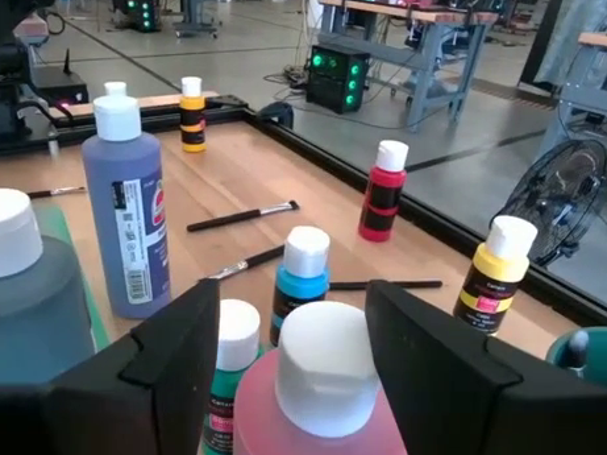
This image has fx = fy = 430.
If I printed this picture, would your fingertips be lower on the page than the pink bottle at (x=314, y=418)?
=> nope
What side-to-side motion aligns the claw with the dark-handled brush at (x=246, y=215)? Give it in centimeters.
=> left by 2.3 cm
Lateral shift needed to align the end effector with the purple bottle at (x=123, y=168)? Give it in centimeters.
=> left by 9.3 cm
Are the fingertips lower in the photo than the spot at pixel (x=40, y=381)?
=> nope
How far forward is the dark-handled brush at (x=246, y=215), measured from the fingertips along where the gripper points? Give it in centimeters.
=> around 34.1 cm
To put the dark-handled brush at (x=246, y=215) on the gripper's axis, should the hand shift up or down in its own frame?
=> down
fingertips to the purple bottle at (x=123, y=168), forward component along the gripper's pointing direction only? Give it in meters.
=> around 0.161 m
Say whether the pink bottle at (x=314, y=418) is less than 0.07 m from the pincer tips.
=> yep
